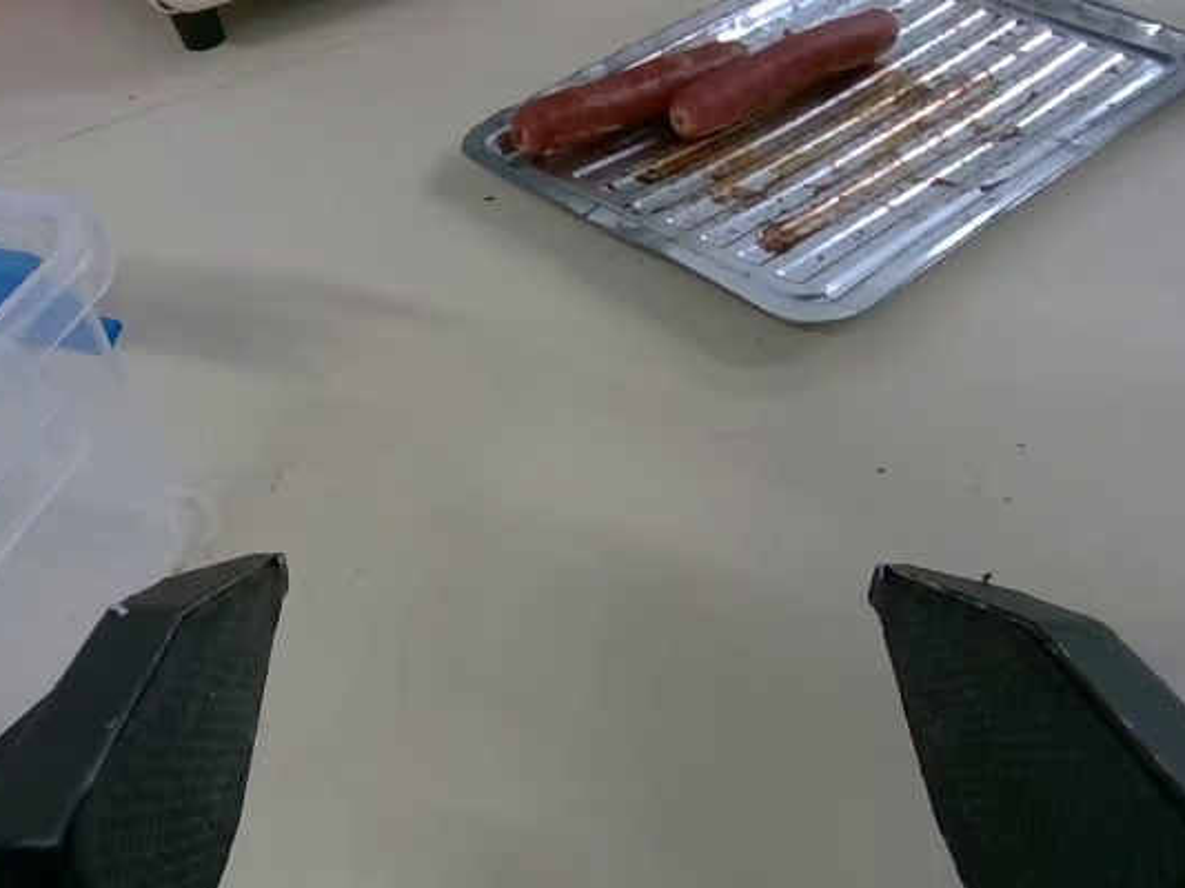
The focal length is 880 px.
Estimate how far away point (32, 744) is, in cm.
6.1
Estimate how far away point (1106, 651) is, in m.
0.071
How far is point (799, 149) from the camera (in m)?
0.266
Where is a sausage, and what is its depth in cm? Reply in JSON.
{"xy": [768, 78], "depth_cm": 27.2}
